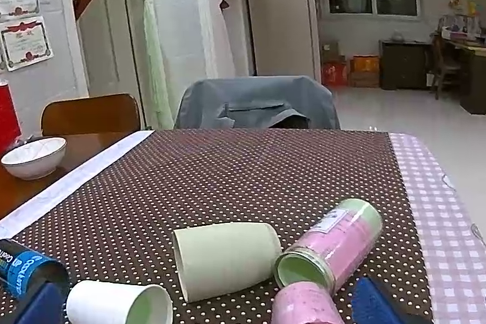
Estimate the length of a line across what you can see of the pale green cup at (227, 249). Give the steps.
Physical size: about 7.3 cm
Edge pixels: (223, 223), (235, 292)
Size in pixels = sqrt((235 - 223)^2 + (292 - 223)^2) = 70 px
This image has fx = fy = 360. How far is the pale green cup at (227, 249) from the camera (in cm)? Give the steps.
Depth = focal length * physical size / size in pixels = 360 * 7.3 / 70 = 37.5 cm
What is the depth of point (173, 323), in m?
0.352
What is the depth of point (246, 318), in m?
0.348
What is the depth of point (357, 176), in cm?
59.9
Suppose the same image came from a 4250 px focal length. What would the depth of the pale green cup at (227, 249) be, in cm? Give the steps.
Depth = focal length * physical size / size in pixels = 4250 * 7.3 / 70 = 443.2 cm
